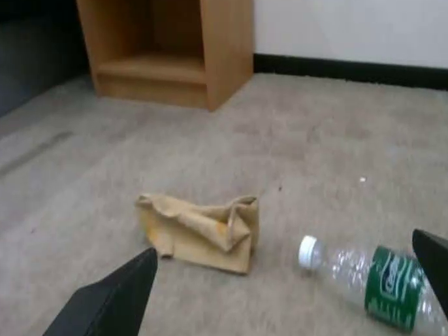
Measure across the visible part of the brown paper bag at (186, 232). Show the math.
True size ~ 16.5 cm
Edge pixels: (145, 232), (258, 234)
Size in pixels = sqrt((258 - 145)**2 + (234 - 232)**2) = 113 px
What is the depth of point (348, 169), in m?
0.623
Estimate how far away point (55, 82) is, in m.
1.054
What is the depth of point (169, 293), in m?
0.410
